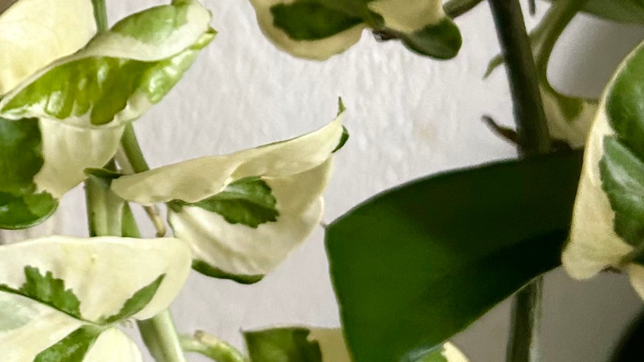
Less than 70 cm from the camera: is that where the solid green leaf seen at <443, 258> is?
yep

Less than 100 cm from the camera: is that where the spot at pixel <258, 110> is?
yep

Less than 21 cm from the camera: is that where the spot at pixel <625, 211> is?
nope

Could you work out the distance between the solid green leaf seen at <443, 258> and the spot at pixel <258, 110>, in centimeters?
roughly 24.3 cm

